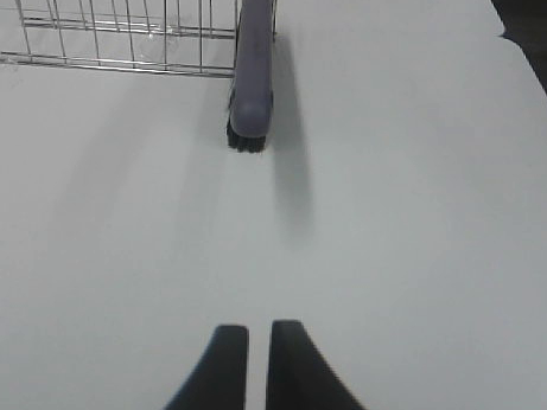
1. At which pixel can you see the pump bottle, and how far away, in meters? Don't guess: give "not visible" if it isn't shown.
not visible
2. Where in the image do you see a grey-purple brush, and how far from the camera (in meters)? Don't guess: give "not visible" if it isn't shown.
253,53, 0.466 m
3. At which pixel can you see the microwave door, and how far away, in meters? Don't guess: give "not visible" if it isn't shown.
not visible
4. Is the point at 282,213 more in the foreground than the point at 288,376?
no
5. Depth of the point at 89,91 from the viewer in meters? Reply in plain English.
Maybe 0.612 m.
